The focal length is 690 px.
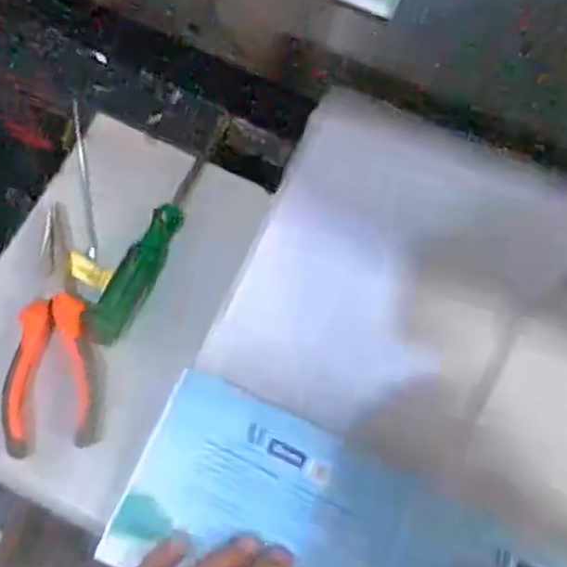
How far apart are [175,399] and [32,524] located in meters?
0.168

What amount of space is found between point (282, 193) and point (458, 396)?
0.154 metres

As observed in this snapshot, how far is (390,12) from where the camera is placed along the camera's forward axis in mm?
432

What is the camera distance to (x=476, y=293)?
0.397 meters

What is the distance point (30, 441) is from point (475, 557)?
26.9 centimetres

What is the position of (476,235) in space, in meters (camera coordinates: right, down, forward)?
(0.108, -0.028, 0.394)

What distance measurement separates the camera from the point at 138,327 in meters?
0.444

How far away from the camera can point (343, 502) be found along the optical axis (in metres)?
0.418

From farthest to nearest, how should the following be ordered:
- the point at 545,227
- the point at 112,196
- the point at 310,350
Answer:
1. the point at 112,196
2. the point at 310,350
3. the point at 545,227

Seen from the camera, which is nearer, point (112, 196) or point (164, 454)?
point (164, 454)

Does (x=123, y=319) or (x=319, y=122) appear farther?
(x=123, y=319)

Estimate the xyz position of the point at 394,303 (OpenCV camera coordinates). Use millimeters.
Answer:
(64, 10, 410)

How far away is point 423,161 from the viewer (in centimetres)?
39.4

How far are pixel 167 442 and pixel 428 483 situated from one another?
15.4 cm

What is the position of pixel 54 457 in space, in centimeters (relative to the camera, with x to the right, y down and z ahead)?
(-13.8, 10.3, 41.6)

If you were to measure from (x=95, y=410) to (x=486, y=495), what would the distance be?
236 mm

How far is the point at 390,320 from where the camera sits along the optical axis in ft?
1.349

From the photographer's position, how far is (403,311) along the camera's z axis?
410 millimetres

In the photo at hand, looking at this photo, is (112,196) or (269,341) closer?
(269,341)

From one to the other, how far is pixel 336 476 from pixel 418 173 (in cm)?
18.3

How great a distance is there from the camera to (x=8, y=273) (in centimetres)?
43.9

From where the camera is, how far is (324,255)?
409 millimetres

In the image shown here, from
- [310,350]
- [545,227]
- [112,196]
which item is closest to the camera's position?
[545,227]
